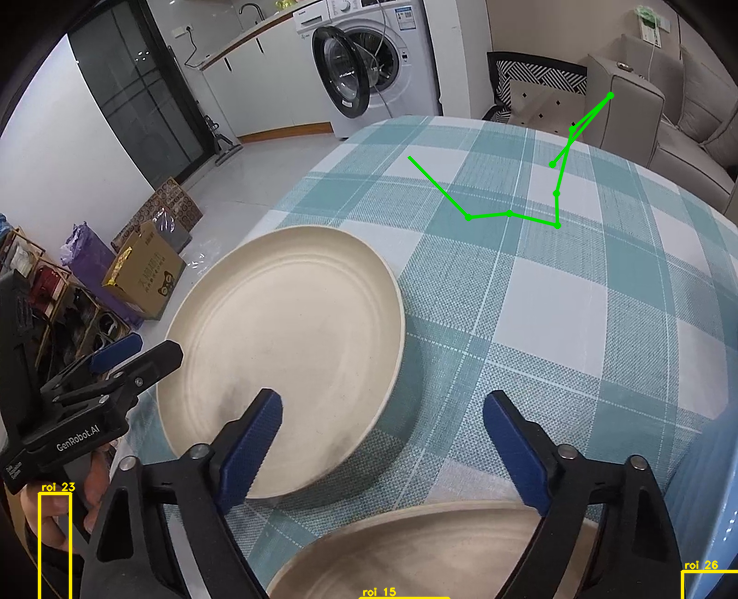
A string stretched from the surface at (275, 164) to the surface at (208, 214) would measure 493 mm.
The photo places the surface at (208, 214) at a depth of 1321 mm.
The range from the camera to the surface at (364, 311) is 180 mm.
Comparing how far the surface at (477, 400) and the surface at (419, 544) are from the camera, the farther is the surface at (477, 400).
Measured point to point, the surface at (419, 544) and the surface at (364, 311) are 140 mm apart.
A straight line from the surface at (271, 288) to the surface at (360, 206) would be 114 mm long.
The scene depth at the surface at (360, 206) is 253 mm.
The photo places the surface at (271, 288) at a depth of 211 mm.
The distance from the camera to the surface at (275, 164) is 1422 mm.
